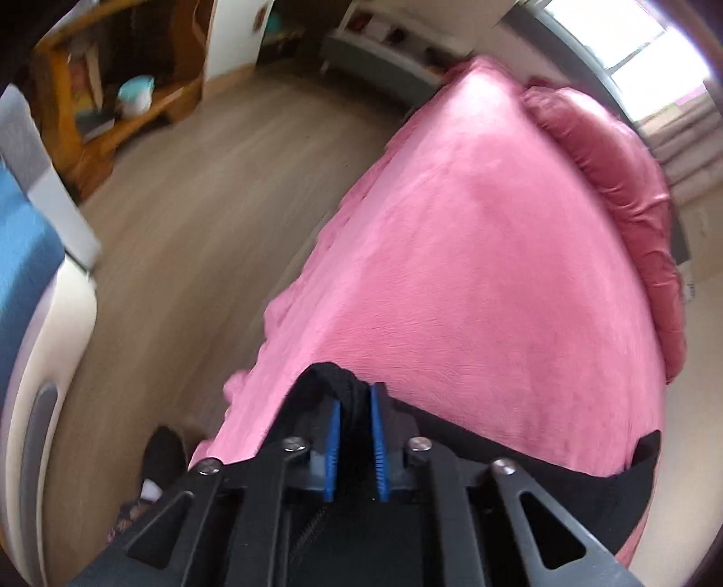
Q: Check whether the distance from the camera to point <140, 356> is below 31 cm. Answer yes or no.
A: No.
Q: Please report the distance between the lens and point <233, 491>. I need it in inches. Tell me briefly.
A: Measured from the camera, point <233, 491> is 2.4 in away.
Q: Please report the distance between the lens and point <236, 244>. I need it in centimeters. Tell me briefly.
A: Measured from the camera, point <236, 244> is 59.3 cm away.
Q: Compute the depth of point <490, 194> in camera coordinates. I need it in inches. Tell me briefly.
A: The z-distance from the camera to point <490, 194> is 8.9 in.
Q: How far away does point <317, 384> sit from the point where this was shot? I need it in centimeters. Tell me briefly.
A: Looking through the camera, point <317, 384> is about 12.8 cm away.
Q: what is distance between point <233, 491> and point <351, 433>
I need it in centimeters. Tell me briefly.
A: The actual distance between point <233, 491> and point <351, 433> is close to 6.2 cm.
